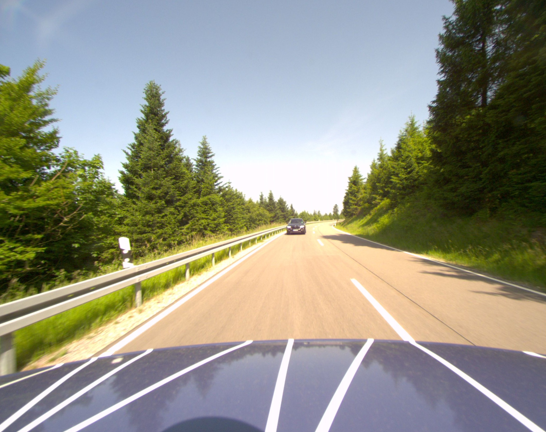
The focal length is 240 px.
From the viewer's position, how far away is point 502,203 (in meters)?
10.3

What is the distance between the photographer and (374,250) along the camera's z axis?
11659 millimetres

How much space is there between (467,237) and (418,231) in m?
4.32

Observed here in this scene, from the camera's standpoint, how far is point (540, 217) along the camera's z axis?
793 cm

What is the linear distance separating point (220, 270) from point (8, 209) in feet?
18.8

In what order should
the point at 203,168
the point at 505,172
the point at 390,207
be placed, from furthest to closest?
the point at 203,168
the point at 390,207
the point at 505,172

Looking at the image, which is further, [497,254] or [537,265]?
[497,254]

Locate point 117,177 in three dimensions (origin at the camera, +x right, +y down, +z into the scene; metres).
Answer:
(-12.78, -3.14, 20.75)

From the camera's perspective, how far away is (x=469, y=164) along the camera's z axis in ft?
36.1

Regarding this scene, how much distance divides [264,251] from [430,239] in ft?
30.9

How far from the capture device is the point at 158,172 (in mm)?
17763

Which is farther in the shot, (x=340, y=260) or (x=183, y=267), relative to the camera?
(x=340, y=260)

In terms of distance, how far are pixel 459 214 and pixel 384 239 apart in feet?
19.3

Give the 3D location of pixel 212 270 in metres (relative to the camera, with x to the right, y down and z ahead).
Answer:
(-2.09, 1.90, 8.36)

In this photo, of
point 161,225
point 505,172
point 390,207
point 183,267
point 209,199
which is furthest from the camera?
point 390,207

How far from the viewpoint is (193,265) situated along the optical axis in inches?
270

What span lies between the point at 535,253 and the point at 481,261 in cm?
154

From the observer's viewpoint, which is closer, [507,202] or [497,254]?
[497,254]

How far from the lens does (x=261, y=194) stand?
62.4 meters

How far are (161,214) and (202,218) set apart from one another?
5.79 m

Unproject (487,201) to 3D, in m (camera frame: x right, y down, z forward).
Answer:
(10.63, -0.71, 10.82)

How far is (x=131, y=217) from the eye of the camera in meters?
16.6

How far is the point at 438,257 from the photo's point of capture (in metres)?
9.10
